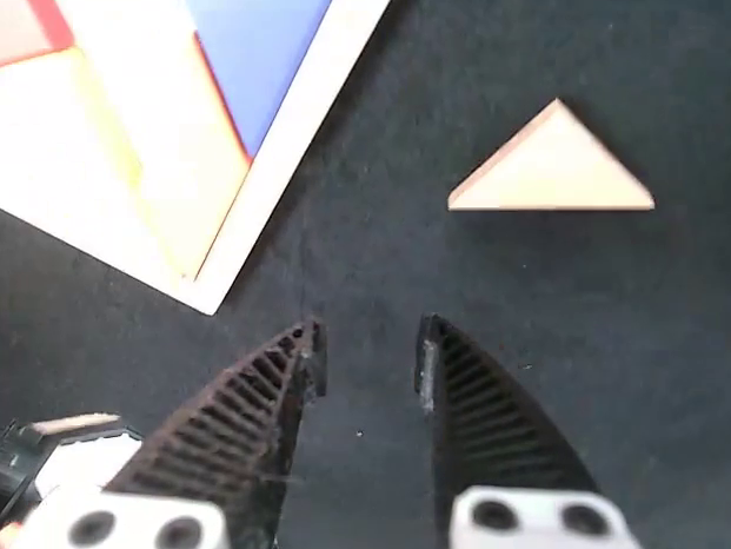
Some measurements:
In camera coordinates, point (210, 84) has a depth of 13.1 cm.
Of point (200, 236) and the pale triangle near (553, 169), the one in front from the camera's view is the pale triangle near (553, 169).
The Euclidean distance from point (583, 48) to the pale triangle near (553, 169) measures 2.8 cm.
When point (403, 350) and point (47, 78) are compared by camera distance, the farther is point (403, 350).
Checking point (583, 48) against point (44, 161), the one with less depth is point (583, 48).
